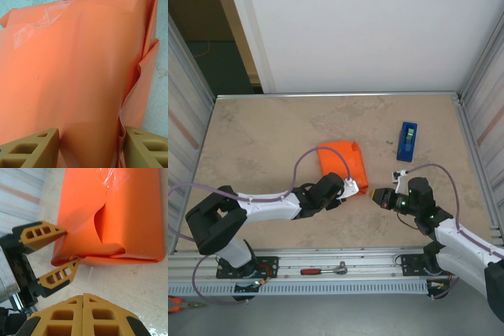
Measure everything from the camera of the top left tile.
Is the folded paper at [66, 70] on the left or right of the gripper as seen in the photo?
My answer: left.

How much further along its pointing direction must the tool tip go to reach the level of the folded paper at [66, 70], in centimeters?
2.2cm ahead.

